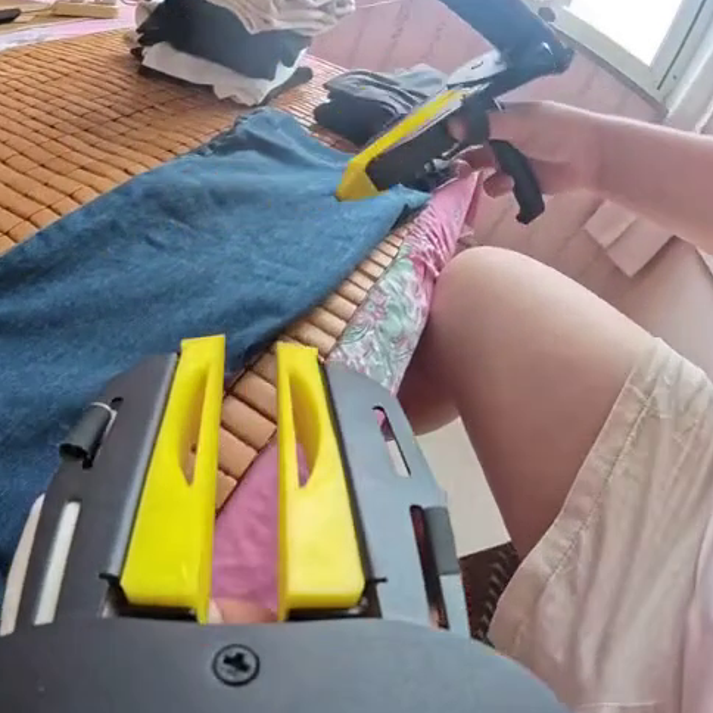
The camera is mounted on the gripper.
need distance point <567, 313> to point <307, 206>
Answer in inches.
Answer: 11.4 inches.
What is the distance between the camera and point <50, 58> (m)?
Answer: 0.523 meters.
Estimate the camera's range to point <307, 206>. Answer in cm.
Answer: 43.4 centimeters.
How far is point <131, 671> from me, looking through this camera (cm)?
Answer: 4.0 centimeters.
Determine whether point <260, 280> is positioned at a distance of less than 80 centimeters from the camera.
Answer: Yes.
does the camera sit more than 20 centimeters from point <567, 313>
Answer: Yes.
